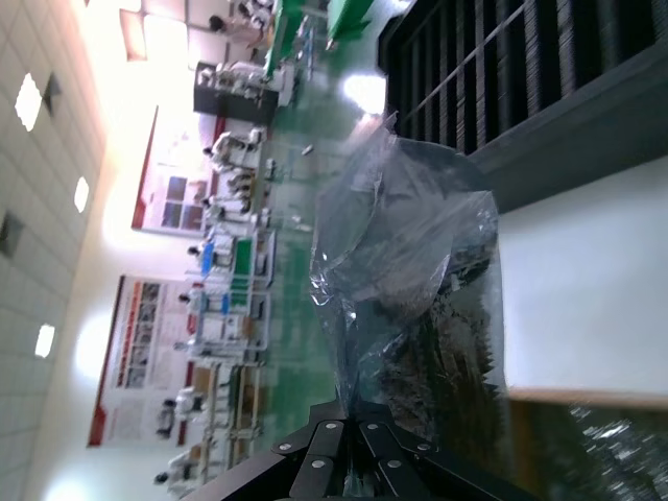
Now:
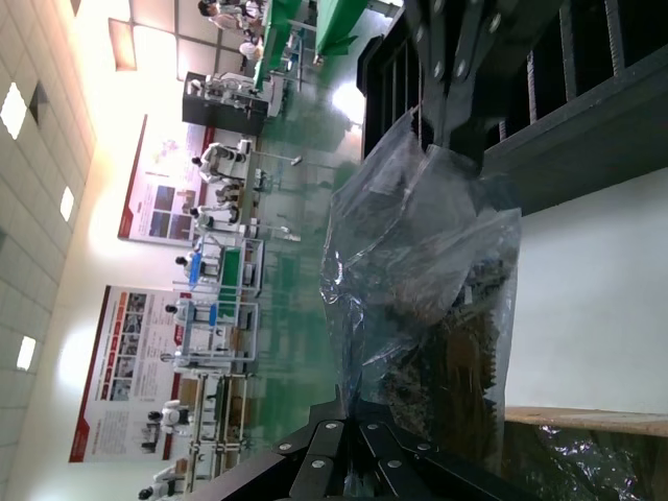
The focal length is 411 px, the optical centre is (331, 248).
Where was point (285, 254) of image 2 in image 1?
[296, 244]
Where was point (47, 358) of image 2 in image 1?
[64, 346]
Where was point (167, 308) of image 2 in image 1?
[180, 298]
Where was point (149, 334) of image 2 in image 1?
[163, 323]
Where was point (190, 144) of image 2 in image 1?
[201, 134]
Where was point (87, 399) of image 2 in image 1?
[103, 386]
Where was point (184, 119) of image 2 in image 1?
[195, 109]
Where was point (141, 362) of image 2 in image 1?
[155, 351]
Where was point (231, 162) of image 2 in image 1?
[242, 152]
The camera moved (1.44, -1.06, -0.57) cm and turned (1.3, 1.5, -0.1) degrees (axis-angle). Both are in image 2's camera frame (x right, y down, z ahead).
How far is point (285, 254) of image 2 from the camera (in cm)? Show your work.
Same point in image 1: (296, 244)
Lens distortion: small
Without the rotation = (296, 244) rotated by (-1.3, -1.5, 0.1) degrees = (285, 253)
Parallax in y = 253 - 254 = -1 px, too small to triangulate
Depth by eye ≈ 561.9 cm
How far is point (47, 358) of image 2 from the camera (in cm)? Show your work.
Same point in image 1: (64, 346)
Lens distortion: small
Without the rotation = (64, 346) rotated by (-1.3, -1.5, 0.1) degrees = (47, 357)
Parallax in y = 357 - 358 = -1 px, too small to triangulate
Depth by eye ≈ 661.6 cm
